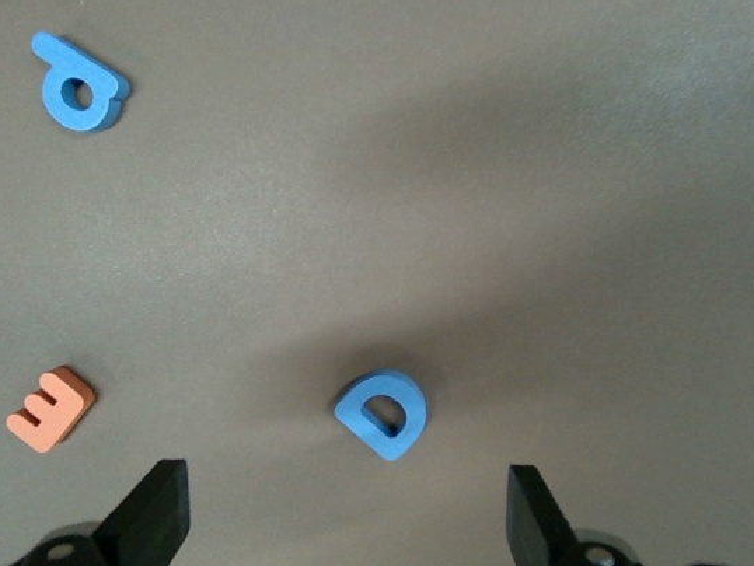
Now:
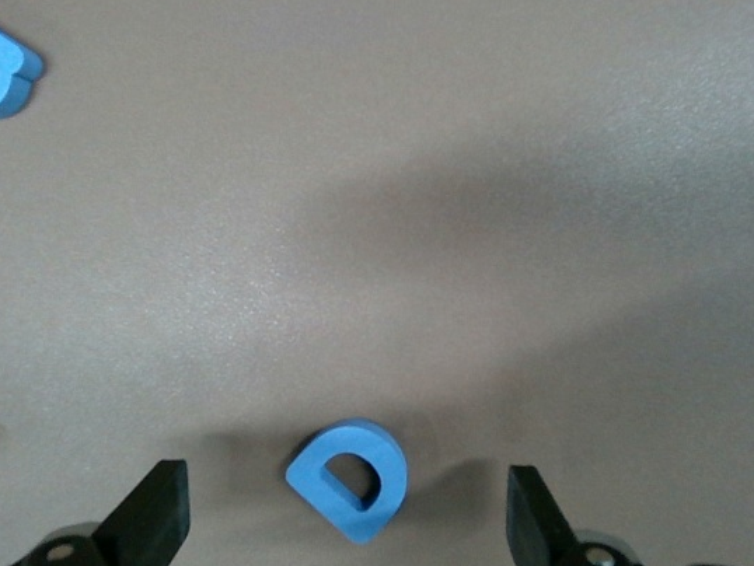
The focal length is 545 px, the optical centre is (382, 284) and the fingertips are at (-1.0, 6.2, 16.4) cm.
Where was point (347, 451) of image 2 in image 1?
[380, 393]
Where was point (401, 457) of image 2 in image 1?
[422, 398]
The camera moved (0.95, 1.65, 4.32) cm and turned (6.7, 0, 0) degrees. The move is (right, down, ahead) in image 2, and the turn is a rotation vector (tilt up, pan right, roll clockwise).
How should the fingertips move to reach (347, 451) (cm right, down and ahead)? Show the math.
In image 1: (380, 393)
Lens distortion: small
With the camera's turn undone = (380, 393) rotated by (-6.7, 0, 0) degrees = (380, 461)
Disparity in x = 380 - 347 = 33 px
Pixels from centre = 380 - 382 = -2 px
Depth = (focal length * move right - pixels from centre * move ahead) / disparity = (545 * 0.95 - (-2) * 4.32) / 33 = (517.75 - (-8.64)) / 33 = 526.39 / 33 = 16.0 cm
Right of the camera = (x - centre x) * depth / focal length = (347 - 382) * 16.0 / 545 = -1.0 cm
Down from the camera = (y - centre y) * depth / focal length = (451 - 284) * 16.0 / 545 = 4.9 cm
From the fingertips = (right, down, depth) - fingertips = (-1.0, 4.9, 16.0) - (-1.0, 6.2, 16.4) = (0.0, -1.3, -0.4) cm
Is that point where the fingertips would close? maybe
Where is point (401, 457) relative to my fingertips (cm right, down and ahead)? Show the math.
In image 1: (422, 398)
Lens distortion: small
With the camera's turn undone = (422, 398) rotated by (-6.7, 0, 0) degrees = (423, 467)
Disparity in x = 423 - 401 = 22 px
Pixels from centre = 423 - 382 = 41 px
Depth = (focal length * move right - pixels from centre * move ahead) / disparity = (545 * 0.95 - 41 * 4.32) / 22 = (517.75 - 177.12) / 22 = 340.63 / 22 = 15.5 cm
Right of the camera = (x - centre x) * depth / focal length = (401 - 382) * 15.5 / 545 = 0.5 cm
Down from the camera = (y - centre y) * depth / focal length = (457 - 284) * 15.5 / 545 = 4.9 cm
From the fingertips = (right, down, depth) - fingertips = (0.5, 4.9, 15.5) - (-1.0, 6.2, 16.4) = (1.5, -1.3, -0.9) cm
Is that point where the fingertips would close? maybe
